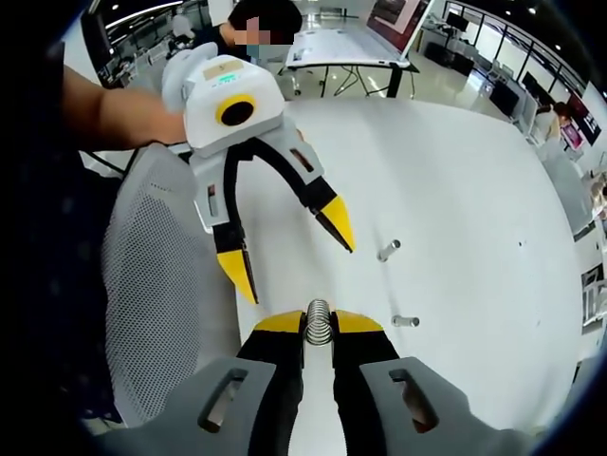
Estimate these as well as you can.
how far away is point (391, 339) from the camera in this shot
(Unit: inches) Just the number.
8.8
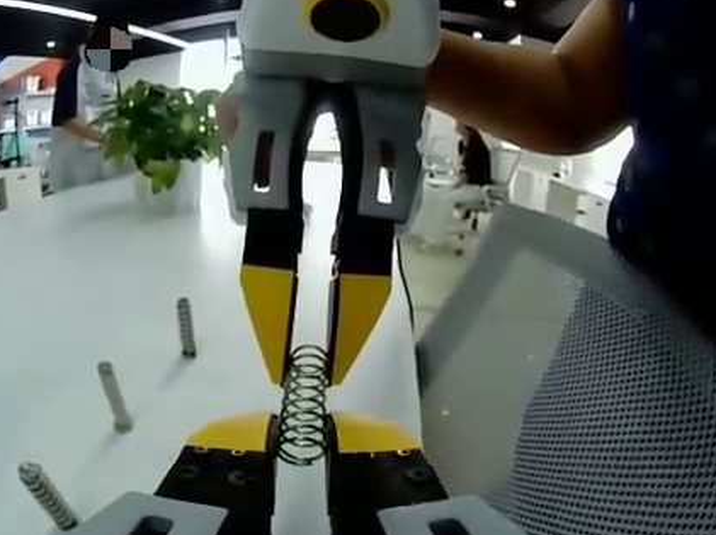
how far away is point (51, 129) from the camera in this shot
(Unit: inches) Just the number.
42.4
